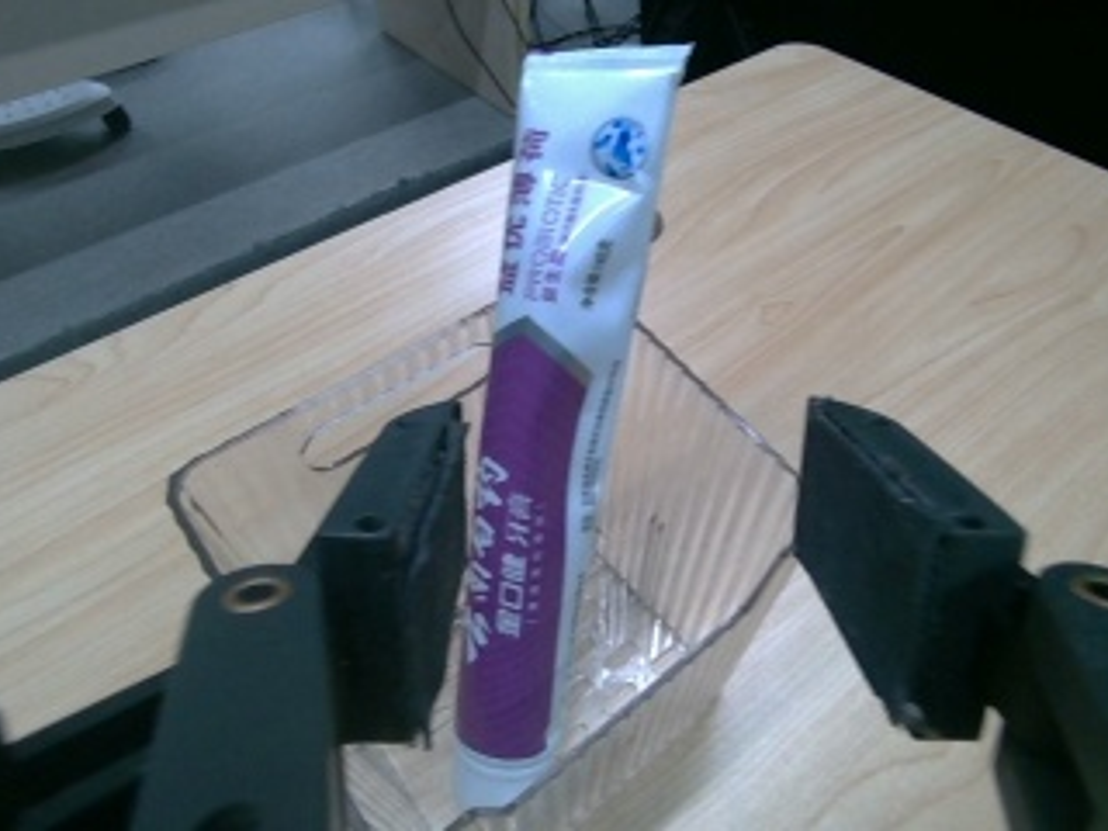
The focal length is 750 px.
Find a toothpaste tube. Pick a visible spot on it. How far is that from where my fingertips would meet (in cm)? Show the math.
Where the fingertips would meet: pixel (626, 458), depth: about 11.2 cm
Toothpaste tube: pixel (597, 109), depth: about 15.6 cm
Ahead = object depth - fingertip depth = 15.6 - 11.2 = 4.4 cm
Right of the fingertips: about -0.2 cm
Down from the fingertips: about -7.0 cm
Total distance = sqrt(ahead^2 + right^2 + down^2) = sqrt(4.4^2 + (-0.2)^2 + (-7.0)^2) = 8.3 cm
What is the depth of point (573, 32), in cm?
167.8
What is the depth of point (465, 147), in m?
1.62
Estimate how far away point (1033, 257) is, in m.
0.38
